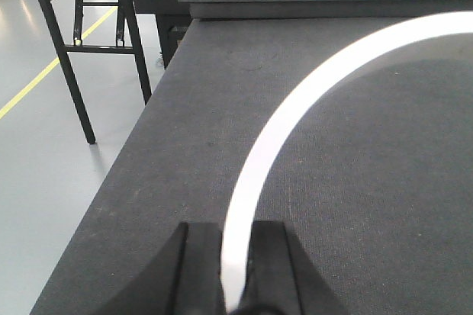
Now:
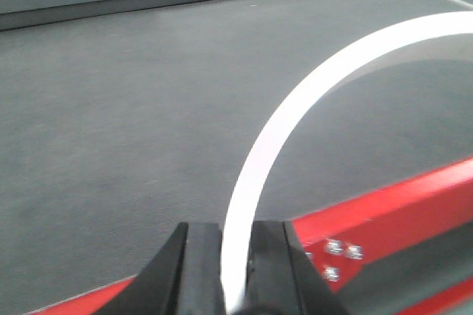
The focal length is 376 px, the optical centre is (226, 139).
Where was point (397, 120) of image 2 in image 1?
[463, 151]
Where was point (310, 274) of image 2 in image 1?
on the gripper
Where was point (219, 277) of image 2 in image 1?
moved
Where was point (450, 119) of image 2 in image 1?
out of view
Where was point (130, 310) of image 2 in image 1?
on the gripper
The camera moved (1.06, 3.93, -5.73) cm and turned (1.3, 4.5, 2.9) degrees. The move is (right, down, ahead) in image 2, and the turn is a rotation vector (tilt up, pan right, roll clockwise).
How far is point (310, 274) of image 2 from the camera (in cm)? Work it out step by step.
Match in image 1: it moves with the camera, so can't triangulate
Depth: about 8.9 cm
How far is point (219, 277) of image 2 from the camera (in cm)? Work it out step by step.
Match in image 1: it moved, so can't triangulate
Depth: about 9.5 cm
